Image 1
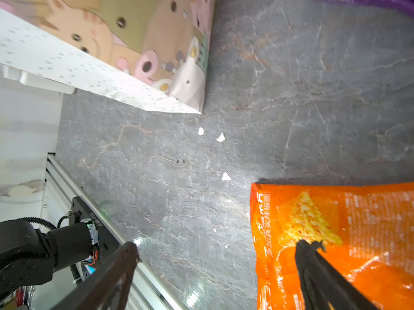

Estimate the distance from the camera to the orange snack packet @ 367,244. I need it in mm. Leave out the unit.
114
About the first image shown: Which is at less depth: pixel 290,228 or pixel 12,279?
pixel 290,228
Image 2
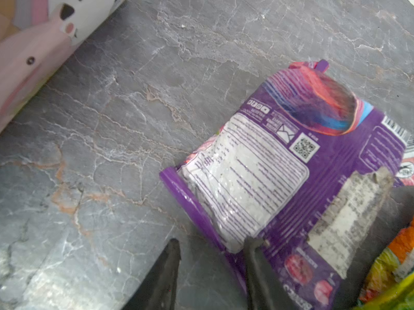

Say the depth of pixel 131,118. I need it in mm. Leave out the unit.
123
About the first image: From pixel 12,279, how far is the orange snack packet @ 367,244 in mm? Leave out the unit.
389
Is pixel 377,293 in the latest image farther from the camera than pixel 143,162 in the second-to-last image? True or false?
False
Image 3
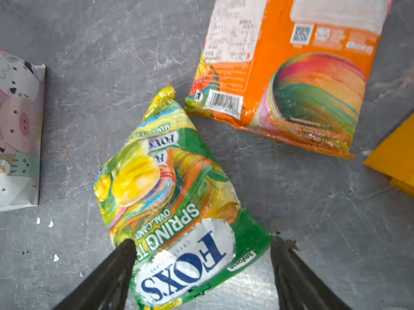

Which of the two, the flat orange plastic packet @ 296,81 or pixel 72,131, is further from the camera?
pixel 72,131
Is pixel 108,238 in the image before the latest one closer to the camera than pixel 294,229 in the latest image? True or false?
True
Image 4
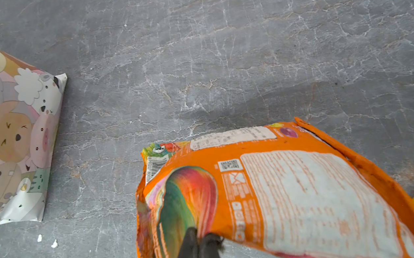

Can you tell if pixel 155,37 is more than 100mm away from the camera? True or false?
True
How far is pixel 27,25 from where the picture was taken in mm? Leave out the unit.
419
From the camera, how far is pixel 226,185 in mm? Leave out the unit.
109
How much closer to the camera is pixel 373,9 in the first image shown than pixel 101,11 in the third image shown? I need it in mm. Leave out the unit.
111
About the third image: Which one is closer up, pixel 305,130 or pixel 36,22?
pixel 305,130
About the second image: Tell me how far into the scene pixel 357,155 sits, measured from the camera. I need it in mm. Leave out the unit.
98
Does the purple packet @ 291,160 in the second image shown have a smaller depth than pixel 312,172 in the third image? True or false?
True
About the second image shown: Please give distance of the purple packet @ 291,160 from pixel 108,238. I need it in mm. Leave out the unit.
115
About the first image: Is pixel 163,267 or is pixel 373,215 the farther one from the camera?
pixel 163,267
